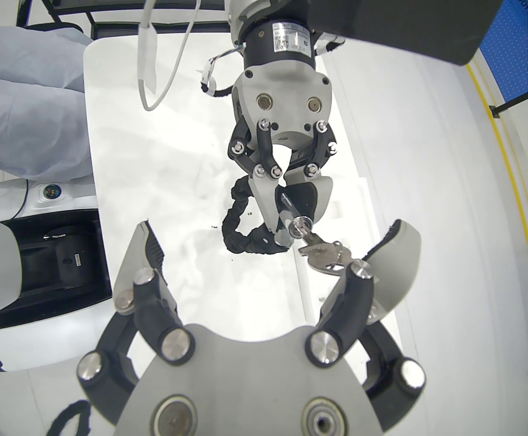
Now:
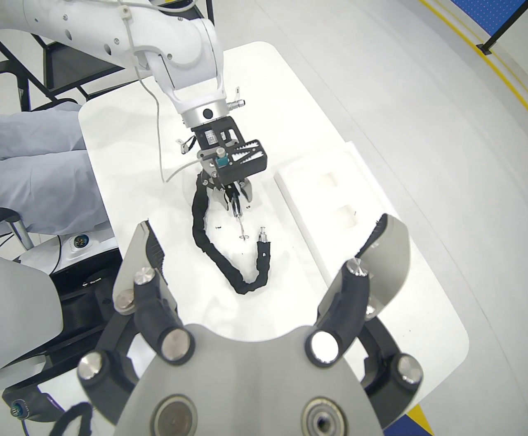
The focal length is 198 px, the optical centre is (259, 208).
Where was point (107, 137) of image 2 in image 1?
[112, 89]
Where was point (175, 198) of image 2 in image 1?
[175, 183]
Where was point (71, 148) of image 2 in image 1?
[65, 85]
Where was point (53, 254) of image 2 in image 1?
[17, 198]
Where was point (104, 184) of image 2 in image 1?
[98, 144]
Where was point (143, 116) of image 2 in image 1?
[160, 78]
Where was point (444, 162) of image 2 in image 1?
[425, 205]
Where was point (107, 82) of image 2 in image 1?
[120, 15]
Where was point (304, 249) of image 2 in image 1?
[292, 269]
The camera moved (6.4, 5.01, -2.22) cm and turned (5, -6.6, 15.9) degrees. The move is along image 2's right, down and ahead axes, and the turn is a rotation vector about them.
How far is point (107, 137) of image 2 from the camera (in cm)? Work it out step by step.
Same point in image 1: (112, 89)
Lens distortion: too large to triangulate
Estimated depth: about 47.7 cm
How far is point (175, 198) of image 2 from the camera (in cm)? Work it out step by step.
Same point in image 1: (175, 183)
Lens distortion: small
Without the rotation = (175, 183) rotated by (-5, 6.6, -15.9) degrees = (200, 221)
Disparity in x = 200 - 175 = 25 px
Pixels from centre = 200 - 259 = -59 px
Depth = (focal length * move right - pixels from centre * move ahead) / disparity = (198 * 6.4 - (-59) * (-2.22)) / 25 = (1267.2 - 130.98) / 25 = 1136.22 / 25 = 45.4 cm
